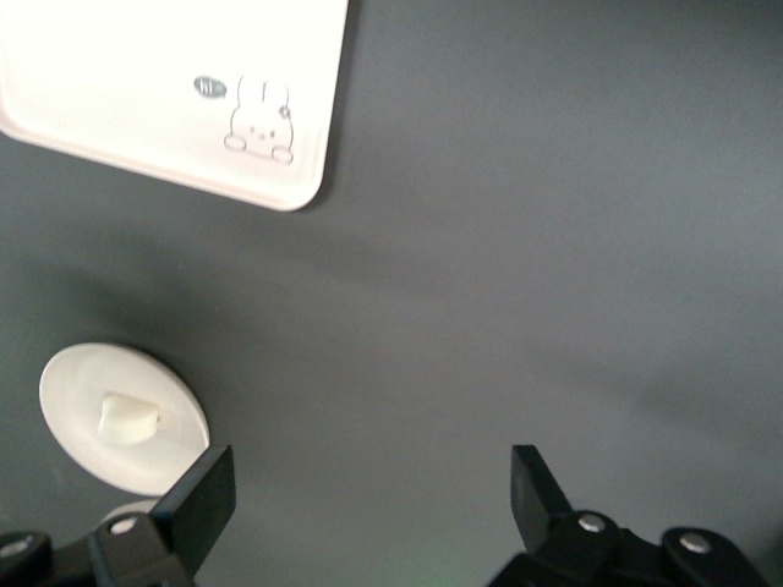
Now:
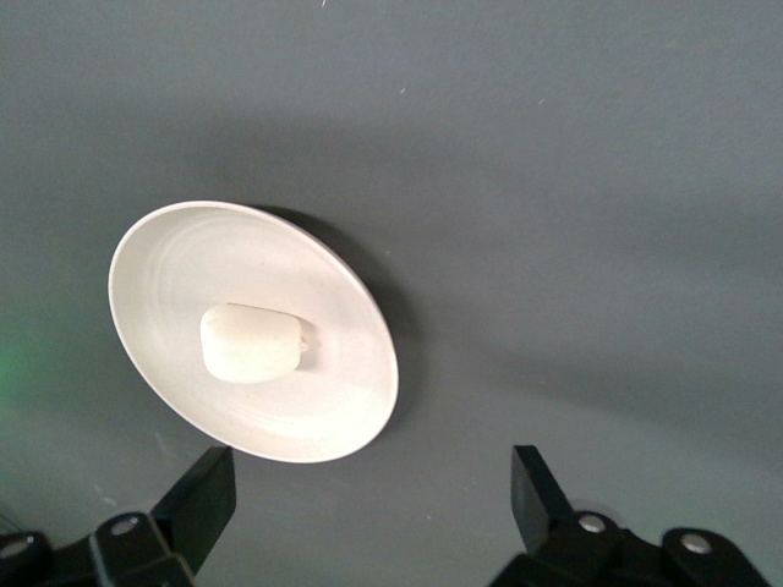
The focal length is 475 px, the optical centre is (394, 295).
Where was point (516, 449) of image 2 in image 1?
on the gripper
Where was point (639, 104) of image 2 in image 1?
[318, 334]
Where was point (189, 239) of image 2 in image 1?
[95, 358]
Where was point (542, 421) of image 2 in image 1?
[295, 477]
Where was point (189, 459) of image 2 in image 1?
[78, 488]
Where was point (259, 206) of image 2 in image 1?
[139, 346]
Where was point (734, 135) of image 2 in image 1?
[358, 353]
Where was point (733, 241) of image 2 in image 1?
[367, 397]
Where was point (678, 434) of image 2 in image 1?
[364, 489]
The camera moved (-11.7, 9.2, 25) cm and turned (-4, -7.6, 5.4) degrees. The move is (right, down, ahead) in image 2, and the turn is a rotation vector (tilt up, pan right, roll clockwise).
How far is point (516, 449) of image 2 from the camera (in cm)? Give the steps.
In image 1: it moves with the camera, so can't triangulate
Depth ≈ 14.4 cm
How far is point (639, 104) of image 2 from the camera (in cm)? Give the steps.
In image 1: (318, 334)
Lens distortion: small
With the camera's turn undone = (318, 334) rotated by (4, 7.6, -5.4) degrees = (384, 304)
Shift in x = 384 − 639 = -255 px
Pixels from centre = 384 − 394 = -10 px
Depth = (focal length × move right − pixels from centre × move ahead) ÷ shift = (475 × (-11.7) − (-10) × 25) ÷ (-255) = (-5557.5 − (-250)) ÷ (-255) = -5307.5 ÷ (-255) = 20.8 cm
